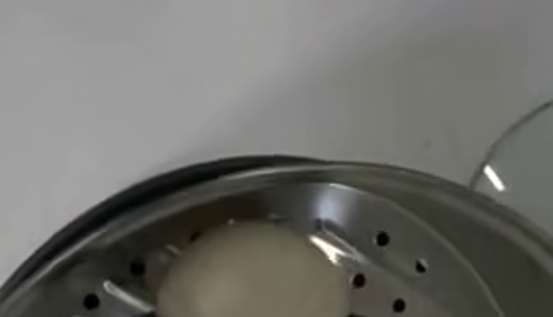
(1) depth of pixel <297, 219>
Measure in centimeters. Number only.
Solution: 25.8
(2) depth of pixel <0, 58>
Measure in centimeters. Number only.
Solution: 36.4
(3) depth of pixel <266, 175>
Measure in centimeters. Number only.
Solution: 20.5
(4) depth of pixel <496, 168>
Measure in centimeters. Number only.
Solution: 47.2
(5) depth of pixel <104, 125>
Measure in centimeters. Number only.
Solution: 38.3
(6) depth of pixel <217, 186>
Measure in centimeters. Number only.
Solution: 20.9
